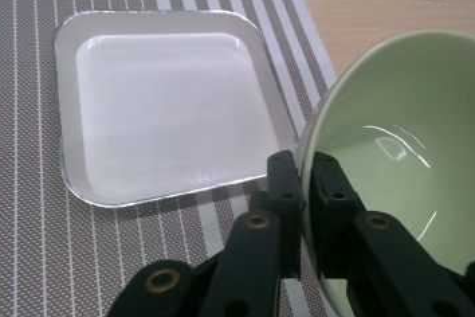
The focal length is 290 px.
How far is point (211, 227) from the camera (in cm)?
19.6
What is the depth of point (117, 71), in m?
0.218
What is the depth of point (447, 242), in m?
0.171
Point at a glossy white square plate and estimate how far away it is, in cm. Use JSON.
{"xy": [175, 122], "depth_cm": 21.5}
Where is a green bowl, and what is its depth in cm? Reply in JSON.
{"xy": [431, 120], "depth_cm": 17.4}
